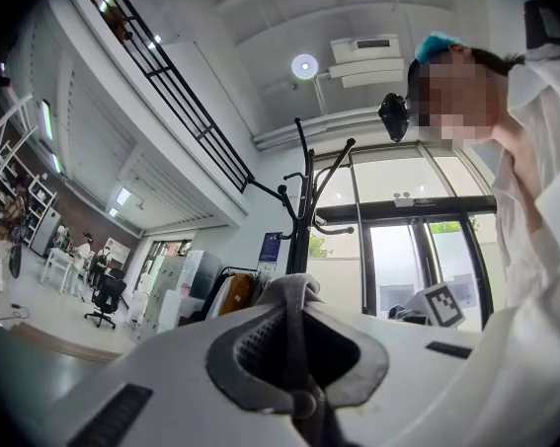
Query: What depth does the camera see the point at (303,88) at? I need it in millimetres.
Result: 2913 millimetres.
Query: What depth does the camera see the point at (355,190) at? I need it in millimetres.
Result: 2309 millimetres.
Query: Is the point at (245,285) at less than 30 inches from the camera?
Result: No.
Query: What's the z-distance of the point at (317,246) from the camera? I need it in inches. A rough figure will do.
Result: 84 inches.
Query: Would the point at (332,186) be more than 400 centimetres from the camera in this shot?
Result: No.
